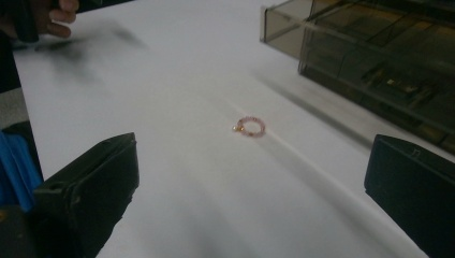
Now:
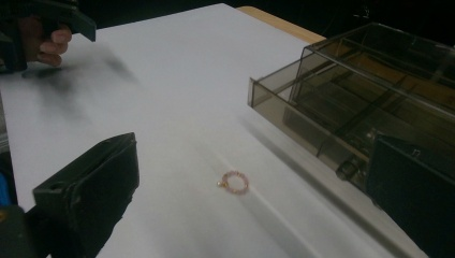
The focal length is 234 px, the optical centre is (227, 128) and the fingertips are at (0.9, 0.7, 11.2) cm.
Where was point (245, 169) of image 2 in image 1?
[261, 114]
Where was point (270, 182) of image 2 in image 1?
[288, 125]
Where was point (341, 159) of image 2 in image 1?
[360, 74]
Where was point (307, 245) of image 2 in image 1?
[331, 179]
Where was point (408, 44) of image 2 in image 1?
out of view
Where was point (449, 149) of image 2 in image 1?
out of view
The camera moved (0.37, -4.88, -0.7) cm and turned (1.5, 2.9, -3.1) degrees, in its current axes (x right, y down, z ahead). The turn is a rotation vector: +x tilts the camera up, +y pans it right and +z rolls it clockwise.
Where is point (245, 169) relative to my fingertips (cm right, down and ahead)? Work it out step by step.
In image 1: (261, 114)
Lens distortion: small
Corrected for the turn = (261, 114) rotated by (-1.5, -2.9, 3.1) degrees = (249, 122)
Shift in y = 122 - 169 = -47 px
Pixels from centre = 122 - 128 = -6 px
Depth = (focal length · move down - pixels from centre · move ahead) / shift = (234 · (-4.88) - (-6) · (-0.7)) / (-47) = (-1141.92 - 4.2) / (-47) = -1146.12 / (-47) = 24.4 cm
Right of the camera = (x - centre x) · depth / focal length = (245 - 227) · 24.4 / 234 = 1.9 cm
Down from the camera = (y - centre y) · depth / focal length = (169 - 128) · 24.4 / 234 = 4.3 cm
From the fingertips = (right, down, depth) - fingertips = (1.9, 4.3, 24.4) - (0.9, 0.7, 11.2) = (1.0, 3.6, 13.2) cm
Would the fingertips close on that exact spot? no
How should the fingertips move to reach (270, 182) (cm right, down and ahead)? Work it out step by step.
In image 1: (288, 125)
Lens distortion: small
Corrected for the turn = (288, 125) rotated by (-1.5, -2.9, 3.1) degrees = (275, 134)
Shift in y = 134 - 182 = -48 px
Pixels from centre = 134 - 128 = 6 px
Depth = (focal length · move down - pixels from centre · move ahead) / shift = (234 · (-4.88) - 6 · (-0.7)) / (-48) = (-1141.92 - (-4.2)) / (-48) = -1137.72 / (-48) = 23.7 cm
Right of the camera ≈ 4.5 cm
Down from the camera ≈ 5.4 cm
From the fingertips = (right, down, depth) - fingertips = (4.5, 5.4, 23.7) - (0.9, 0.7, 11.2) = (3.6, 4.7, 12.5) cm
Would the fingertips close on that exact spot? no
